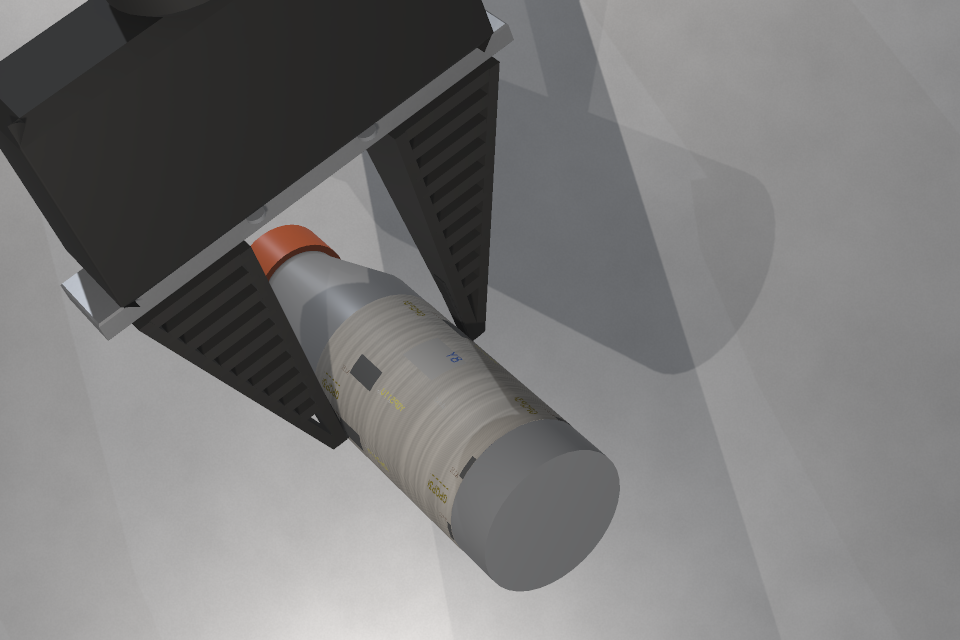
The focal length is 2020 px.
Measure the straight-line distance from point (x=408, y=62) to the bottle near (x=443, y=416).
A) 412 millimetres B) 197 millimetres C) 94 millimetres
C
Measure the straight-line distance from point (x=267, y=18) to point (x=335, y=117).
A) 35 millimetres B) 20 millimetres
A
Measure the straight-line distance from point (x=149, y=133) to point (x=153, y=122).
3 millimetres.
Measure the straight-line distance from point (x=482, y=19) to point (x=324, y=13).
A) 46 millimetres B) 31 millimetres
A
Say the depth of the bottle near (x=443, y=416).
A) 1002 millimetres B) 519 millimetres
B
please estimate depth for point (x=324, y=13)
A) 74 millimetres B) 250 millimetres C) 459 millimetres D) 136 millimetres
C
